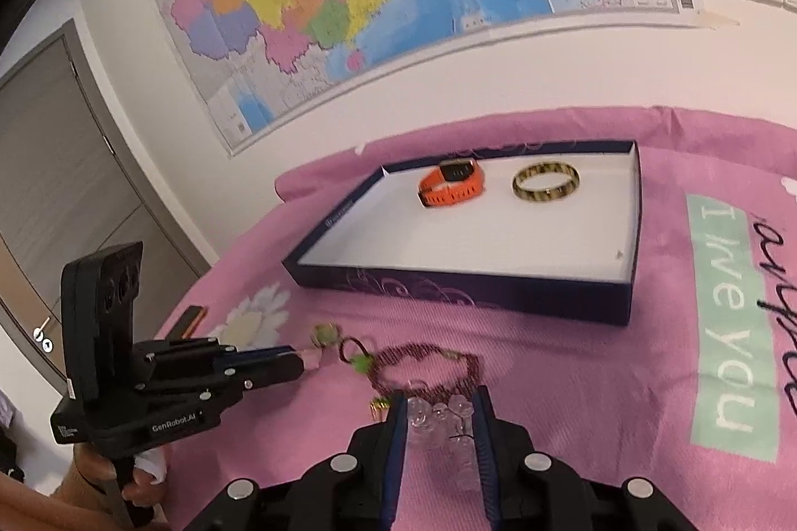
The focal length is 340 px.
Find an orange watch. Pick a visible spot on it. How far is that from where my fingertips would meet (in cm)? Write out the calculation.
Where the fingertips would meet: at (440, 409), depth ≈ 12.9 cm
Orange watch: at (462, 188), depth ≈ 29.7 cm
Forward = object depth - fingertip depth = 29.7 - 12.9 = 16.8 cm
Right of the fingertips ≈ 2.1 cm
Down from the fingertips ≈ -15.3 cm
Distance = sqrt(forward^2 + right^2 + down^2) = sqrt(16.8^2 + 2.1^2 + (-15.3)^2) = 22.8 cm
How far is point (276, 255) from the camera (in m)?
0.40
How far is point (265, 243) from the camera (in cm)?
45.7
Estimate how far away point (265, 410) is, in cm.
21.7
